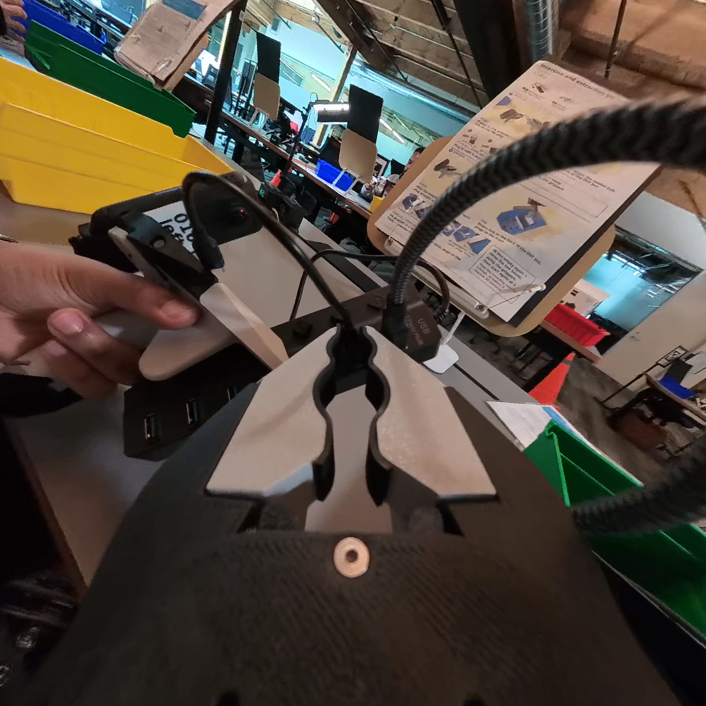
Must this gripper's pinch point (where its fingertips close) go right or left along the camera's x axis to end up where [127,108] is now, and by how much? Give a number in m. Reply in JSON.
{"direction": "left", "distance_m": 0.550}

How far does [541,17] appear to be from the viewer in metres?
2.67

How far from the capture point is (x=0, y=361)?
160mm

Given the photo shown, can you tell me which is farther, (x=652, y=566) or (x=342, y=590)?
(x=652, y=566)

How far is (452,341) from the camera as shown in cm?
72.9

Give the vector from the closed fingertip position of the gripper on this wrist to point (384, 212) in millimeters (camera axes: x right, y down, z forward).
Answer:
(56, -238, 380)

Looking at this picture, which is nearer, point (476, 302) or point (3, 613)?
point (3, 613)

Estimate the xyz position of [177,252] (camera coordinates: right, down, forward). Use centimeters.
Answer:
(-9.0, -5.2, 15.2)

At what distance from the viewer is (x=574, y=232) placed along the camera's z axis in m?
0.44

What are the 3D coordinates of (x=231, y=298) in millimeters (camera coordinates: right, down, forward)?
(-62, -28, 151)

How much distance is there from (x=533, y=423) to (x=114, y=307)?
64.8cm

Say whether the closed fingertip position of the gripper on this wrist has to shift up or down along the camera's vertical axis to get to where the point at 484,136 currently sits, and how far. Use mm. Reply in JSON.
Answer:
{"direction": "up", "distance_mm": 357}

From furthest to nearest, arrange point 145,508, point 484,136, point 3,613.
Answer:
1. point 484,136
2. point 3,613
3. point 145,508

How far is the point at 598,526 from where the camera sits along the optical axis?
0.07 m

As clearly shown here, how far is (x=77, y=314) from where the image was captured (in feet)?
0.49

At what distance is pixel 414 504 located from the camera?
2.68 inches

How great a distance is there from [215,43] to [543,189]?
6.84 metres

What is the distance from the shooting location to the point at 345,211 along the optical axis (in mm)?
2214

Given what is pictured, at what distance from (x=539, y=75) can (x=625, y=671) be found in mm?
791

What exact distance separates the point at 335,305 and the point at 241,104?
4.88m

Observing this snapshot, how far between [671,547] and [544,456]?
16.9 centimetres

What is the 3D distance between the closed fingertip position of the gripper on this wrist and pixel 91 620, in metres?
0.13

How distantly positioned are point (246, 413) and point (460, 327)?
3.92 m

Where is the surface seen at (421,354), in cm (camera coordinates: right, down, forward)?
(3.7, 0.1, 16.1)

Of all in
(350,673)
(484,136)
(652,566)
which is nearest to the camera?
(350,673)

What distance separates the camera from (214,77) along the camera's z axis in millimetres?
4015

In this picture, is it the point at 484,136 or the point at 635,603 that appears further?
the point at 484,136
